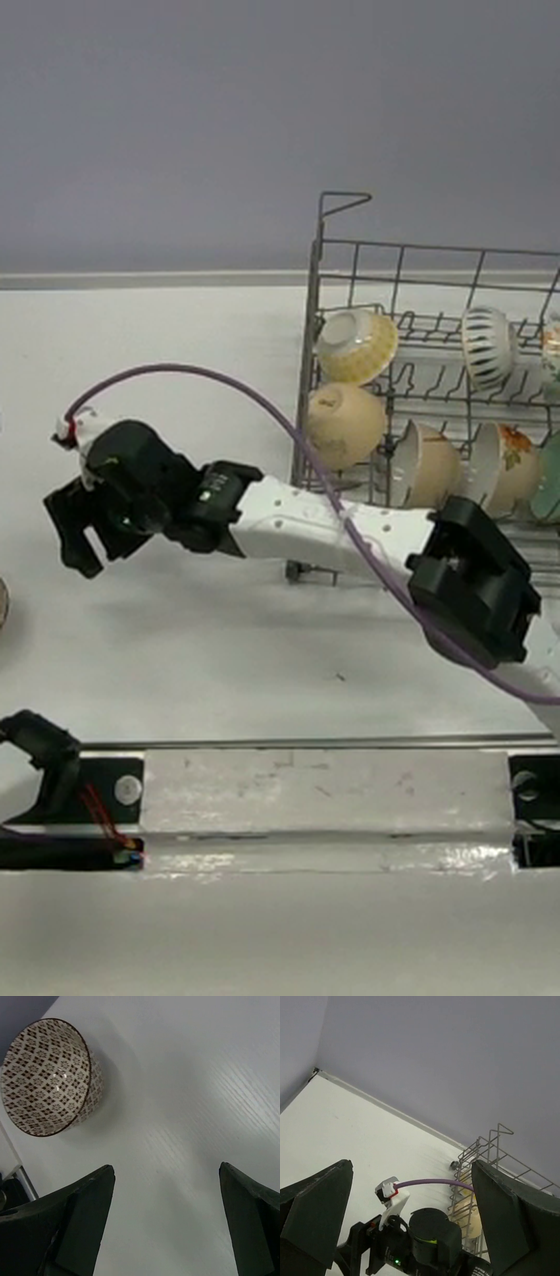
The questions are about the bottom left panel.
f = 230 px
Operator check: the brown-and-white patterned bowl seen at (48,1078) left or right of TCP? Left.
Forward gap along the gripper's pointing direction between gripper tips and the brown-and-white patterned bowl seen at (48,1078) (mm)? About 150 mm.
